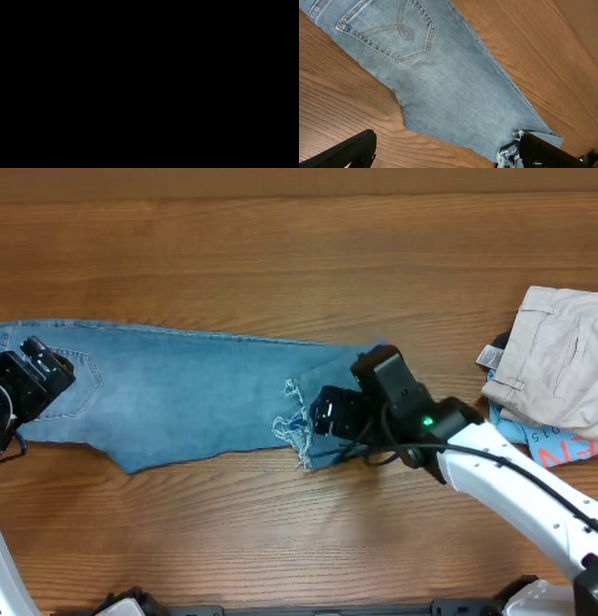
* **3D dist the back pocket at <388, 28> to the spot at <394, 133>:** 0.211 m
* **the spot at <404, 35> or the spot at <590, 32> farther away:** the spot at <590, 32>
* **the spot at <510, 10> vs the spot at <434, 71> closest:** the spot at <434, 71>
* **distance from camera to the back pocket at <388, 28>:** 0.294 m
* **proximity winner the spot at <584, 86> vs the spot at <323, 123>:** the spot at <323, 123>
